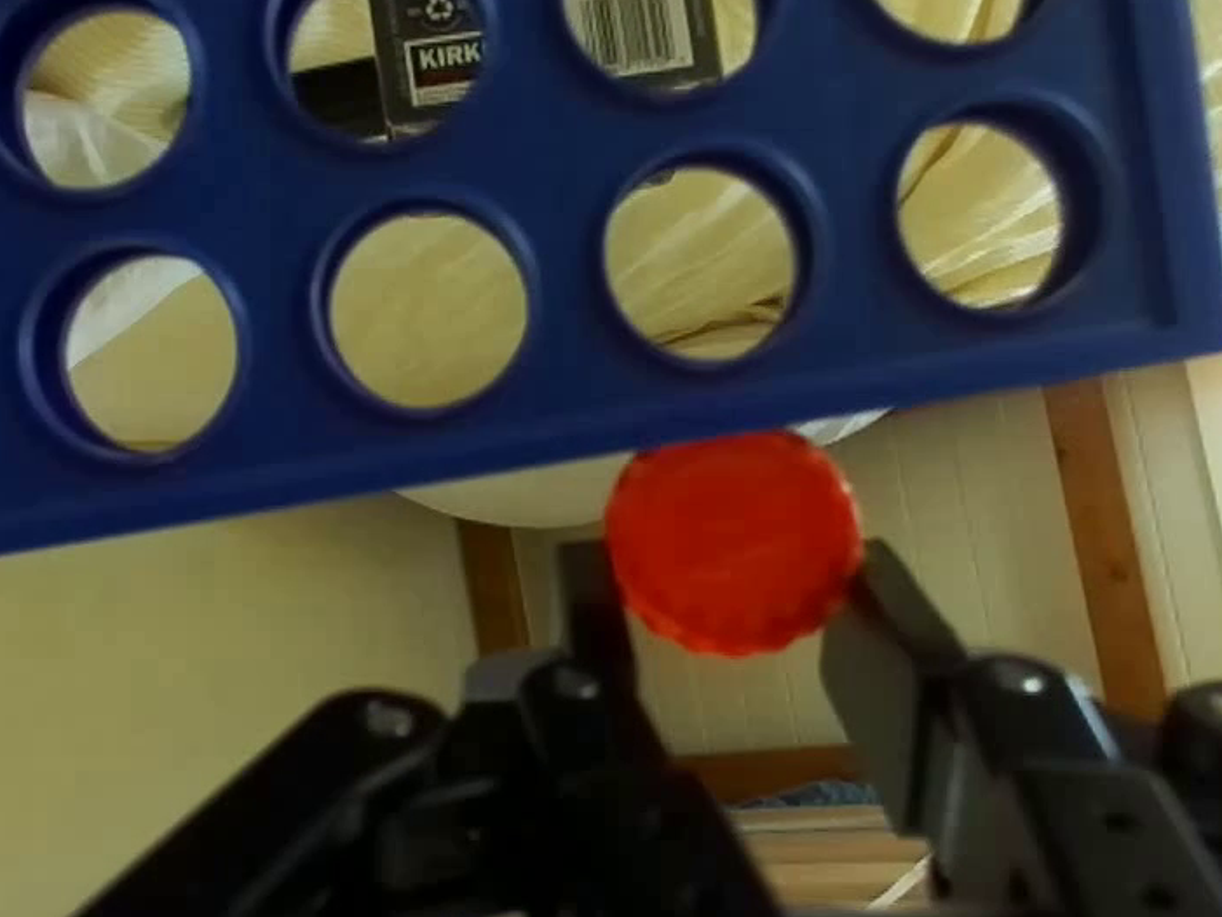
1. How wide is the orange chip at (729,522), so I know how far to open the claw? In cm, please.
3.0
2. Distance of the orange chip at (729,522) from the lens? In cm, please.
15.5
